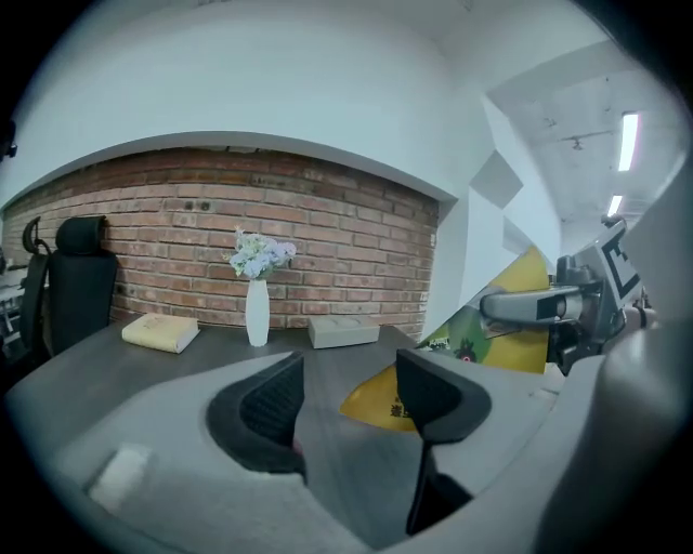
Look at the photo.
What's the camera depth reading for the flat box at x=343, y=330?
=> 52.9 cm
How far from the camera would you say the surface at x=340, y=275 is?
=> 66.9 cm
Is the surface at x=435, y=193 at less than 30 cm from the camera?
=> No
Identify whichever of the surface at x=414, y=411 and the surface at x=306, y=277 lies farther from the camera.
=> The surface at x=306, y=277
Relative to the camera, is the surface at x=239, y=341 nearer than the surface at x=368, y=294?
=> Yes
